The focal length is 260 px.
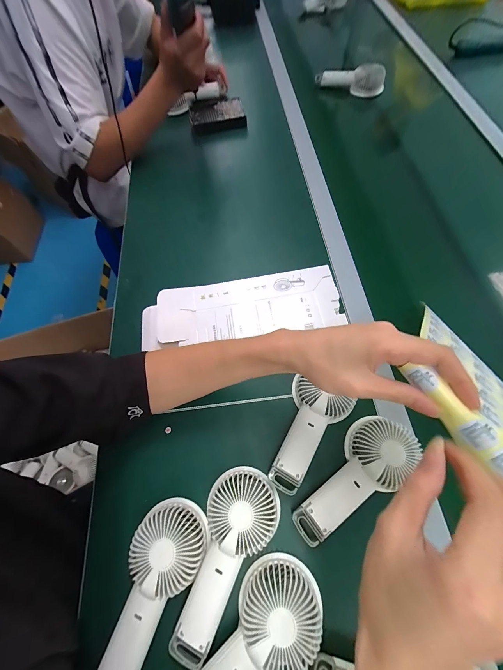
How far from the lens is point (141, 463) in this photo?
1.170 feet

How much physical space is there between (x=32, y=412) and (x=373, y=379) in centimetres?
29.5

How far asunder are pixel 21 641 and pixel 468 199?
1251 millimetres

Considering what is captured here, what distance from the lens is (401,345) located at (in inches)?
7.56

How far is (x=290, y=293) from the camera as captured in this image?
1.349 ft

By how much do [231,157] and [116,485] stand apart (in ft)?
2.40

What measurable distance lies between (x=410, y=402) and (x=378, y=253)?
96.5 centimetres

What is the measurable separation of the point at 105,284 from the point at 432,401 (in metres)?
1.54

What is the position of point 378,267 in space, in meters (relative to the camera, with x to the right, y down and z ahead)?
(0.510, -0.269, 1.023)

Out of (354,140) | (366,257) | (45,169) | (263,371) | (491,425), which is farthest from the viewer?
(45,169)

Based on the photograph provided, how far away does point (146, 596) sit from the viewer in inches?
10.52

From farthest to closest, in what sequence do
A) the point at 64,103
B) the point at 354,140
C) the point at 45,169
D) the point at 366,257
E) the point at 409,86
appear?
the point at 45,169 > the point at 409,86 > the point at 366,257 > the point at 354,140 > the point at 64,103

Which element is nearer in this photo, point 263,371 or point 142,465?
point 263,371

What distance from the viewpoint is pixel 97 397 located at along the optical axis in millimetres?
254

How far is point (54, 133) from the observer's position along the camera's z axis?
0.59 metres

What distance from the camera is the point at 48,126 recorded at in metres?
0.60

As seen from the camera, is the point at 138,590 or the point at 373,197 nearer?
the point at 138,590

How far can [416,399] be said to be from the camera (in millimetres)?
206

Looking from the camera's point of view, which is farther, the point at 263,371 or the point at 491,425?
the point at 263,371

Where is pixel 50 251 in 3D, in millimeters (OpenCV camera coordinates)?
(-1132, -474, 1442)

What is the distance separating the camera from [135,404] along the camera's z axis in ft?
1.02

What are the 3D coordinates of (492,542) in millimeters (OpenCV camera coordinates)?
(122, 105, 130)

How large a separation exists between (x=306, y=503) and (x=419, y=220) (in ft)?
3.31
